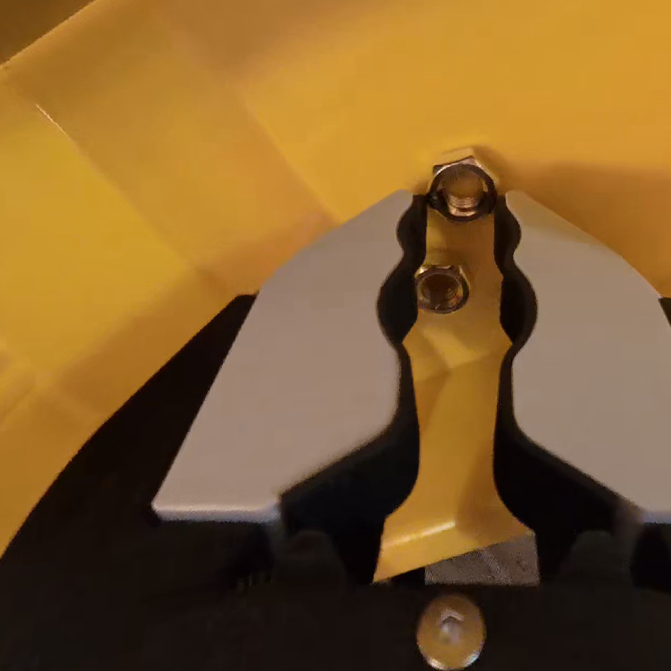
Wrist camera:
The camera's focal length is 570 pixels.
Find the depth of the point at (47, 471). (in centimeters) 13.3cm
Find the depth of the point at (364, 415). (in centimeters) 7.8cm
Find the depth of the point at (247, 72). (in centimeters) 12.8cm
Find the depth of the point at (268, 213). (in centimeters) 15.2cm
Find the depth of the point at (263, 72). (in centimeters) 12.8cm
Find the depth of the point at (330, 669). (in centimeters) 5.4cm
